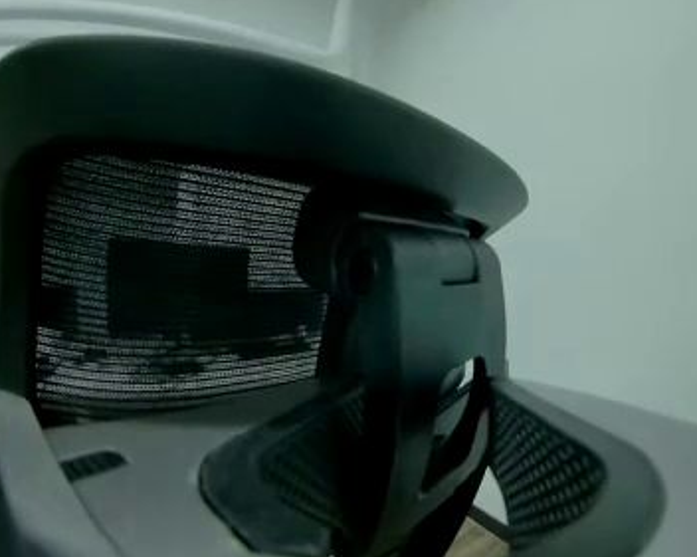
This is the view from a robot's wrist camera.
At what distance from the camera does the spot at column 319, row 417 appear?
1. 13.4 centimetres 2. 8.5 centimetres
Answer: 2
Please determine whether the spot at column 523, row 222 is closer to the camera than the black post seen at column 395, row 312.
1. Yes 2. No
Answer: 2
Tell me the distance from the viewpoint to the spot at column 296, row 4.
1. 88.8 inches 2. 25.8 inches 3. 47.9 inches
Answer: 3
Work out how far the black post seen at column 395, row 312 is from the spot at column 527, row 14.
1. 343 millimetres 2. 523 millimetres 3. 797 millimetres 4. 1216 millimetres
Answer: 4
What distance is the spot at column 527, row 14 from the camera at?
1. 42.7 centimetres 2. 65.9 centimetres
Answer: 2
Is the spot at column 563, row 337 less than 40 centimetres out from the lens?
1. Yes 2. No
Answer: 2
